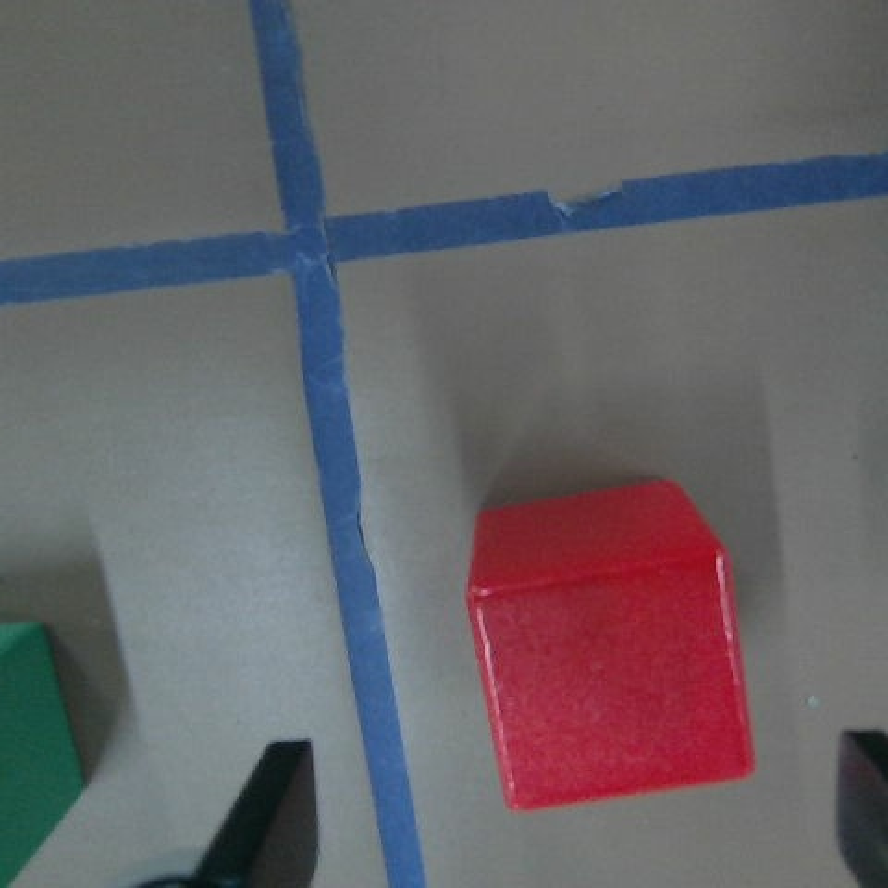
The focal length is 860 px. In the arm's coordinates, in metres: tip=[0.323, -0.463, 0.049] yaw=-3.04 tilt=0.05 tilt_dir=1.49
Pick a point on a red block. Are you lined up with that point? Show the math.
Red block: pixel (600, 600)
Spot straight below the gripper: (568, 738)
Offset right in the picture ≈ 0.006 m
Offset up in the picture ≈ 0.028 m
Picture right, in the arm's axes = (cos(yaw), sin(yaw)) = (cos(-3.04), sin(-3.04)) = (-0.995, -0.101)
Picture up, in the arm's axes = (-sin(yaw), cos(yaw)) = (0.101, -0.995)
Move = offset right · picture right + offset up · picture up = 0.006 · (-0.995, -0.101) + 0.028 · (0.101, -0.995) = (-0.003, -0.028) m
Goal = tip + move = (0.323, -0.463) + (-0.003, -0.028) = (0.320, -0.491) m
Length of the move = √((-0.003)² + (-0.028)²) = 0.028 m
Lined up (within 0.02 m)? 0.028 ≥ 0.02, so no
